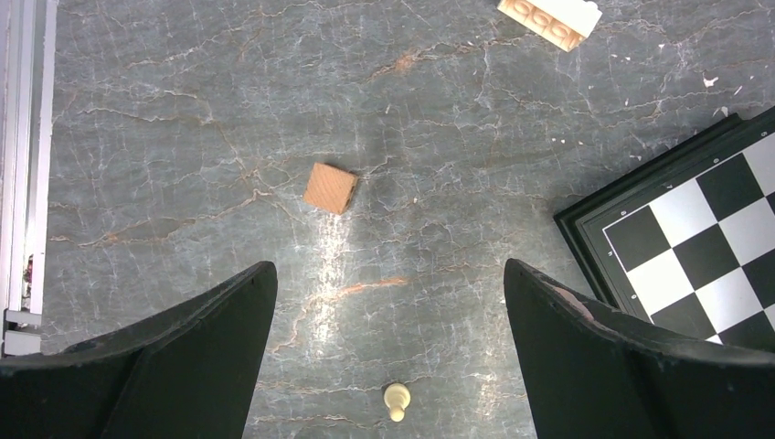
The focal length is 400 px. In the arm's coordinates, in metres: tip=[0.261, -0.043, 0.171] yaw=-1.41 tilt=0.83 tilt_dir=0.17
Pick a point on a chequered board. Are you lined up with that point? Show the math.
Chequered board: pixel (693, 241)
Where the gripper would land, going straight down: (394, 233)
Offset right in the image ≈ 0.207 m
Offset up in the image ≈ -0.004 m
Image right, in the arm's axes = (cos(yaw), sin(yaw)) = (cos(-1.41), sin(-1.41)) = (0.160, -0.987)
Image up, in the arm's axes = (-sin(yaw), cos(yaw)) = (0.987, 0.160)
Move = offset right · image right + offset up · image up = 0.207 · (0.160, -0.987) + (-0.004) · (0.987, 0.160) = (0.029, -0.205) m
Goal = tip + move = (0.261, -0.043) + (0.029, -0.205) = (0.290, -0.248) m
Length of the move = √(0.029² + (-0.205)²) = 0.207 m
Lined up (within 0.02 m)? 0.207 ≥ 0.02, so no
